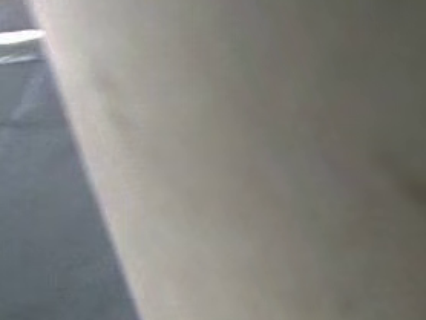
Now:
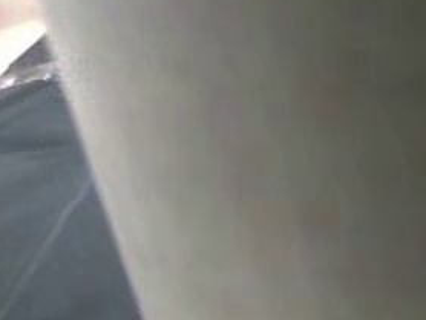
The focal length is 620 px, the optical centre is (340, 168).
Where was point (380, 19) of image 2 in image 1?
out of view
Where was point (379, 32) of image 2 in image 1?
out of view
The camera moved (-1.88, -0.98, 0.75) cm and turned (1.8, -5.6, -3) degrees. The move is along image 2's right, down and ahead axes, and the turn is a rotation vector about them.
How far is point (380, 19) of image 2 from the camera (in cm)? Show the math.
In image 1: out of view, so can't triangulate
Depth ≈ 3.9 cm
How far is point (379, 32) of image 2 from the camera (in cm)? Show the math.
In image 1: out of view, so can't triangulate
Depth ≈ 3.9 cm
